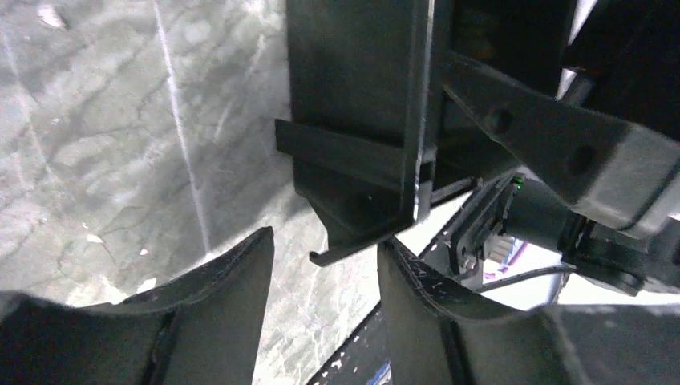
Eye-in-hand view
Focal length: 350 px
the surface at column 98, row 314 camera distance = 4.5 cm
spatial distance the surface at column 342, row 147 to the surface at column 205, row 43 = 6.2 cm
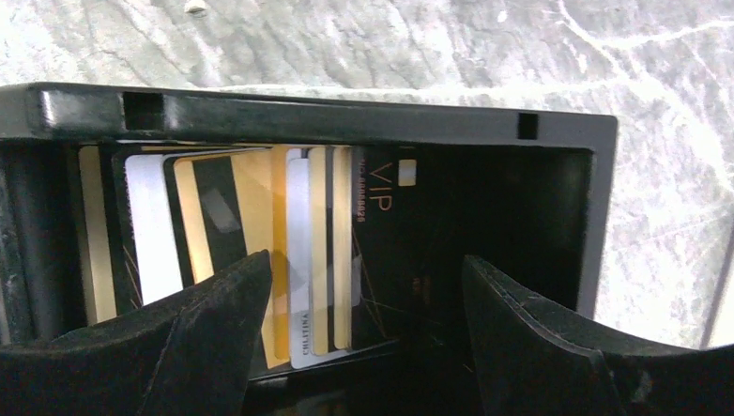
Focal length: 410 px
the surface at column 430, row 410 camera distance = 16.1 cm
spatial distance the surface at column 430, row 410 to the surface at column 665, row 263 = 20.0 cm
